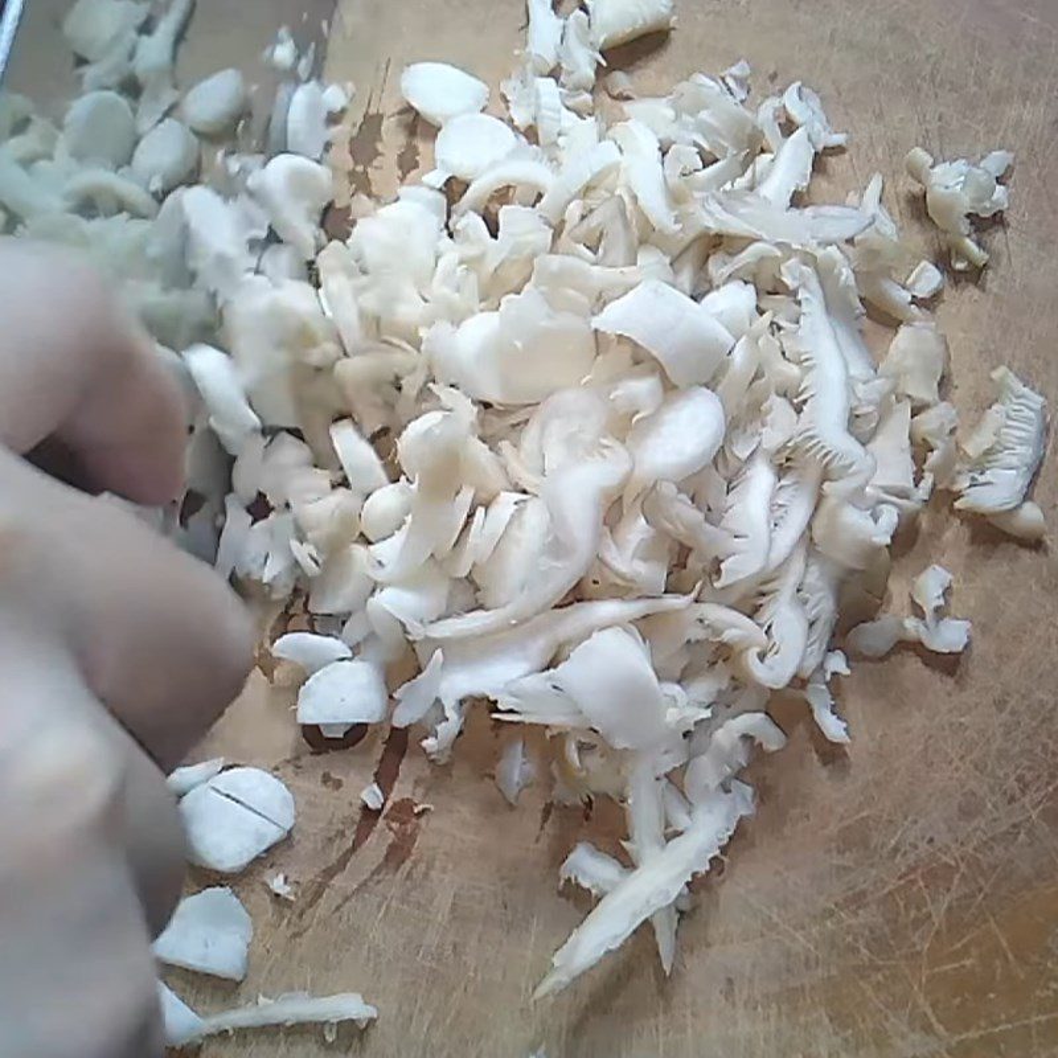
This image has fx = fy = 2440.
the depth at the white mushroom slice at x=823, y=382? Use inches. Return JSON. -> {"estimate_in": 19.2}
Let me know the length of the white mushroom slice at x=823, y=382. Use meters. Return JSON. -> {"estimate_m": 0.043}
